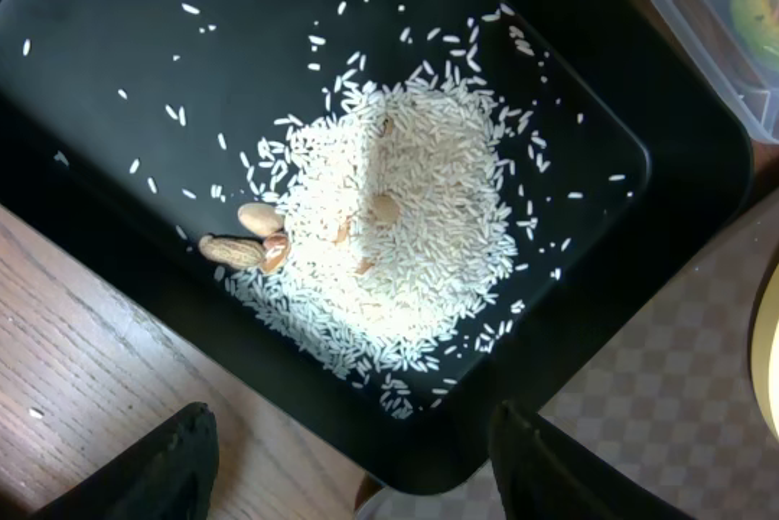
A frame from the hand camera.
[request] left or right of the jaws: the black tray @ (661, 132)
[reply] Right.
[request] wrist cam: the black tray @ (661, 132) above or below the jaws' center line, how far
Report lengths in cm. Round it.
[reply] 4 cm up.
[request] How far should the end effector advance along its axis to be level with the black tray @ (661, 132)? Report lengths in cm. Round it.
[reply] Roughly 12 cm.
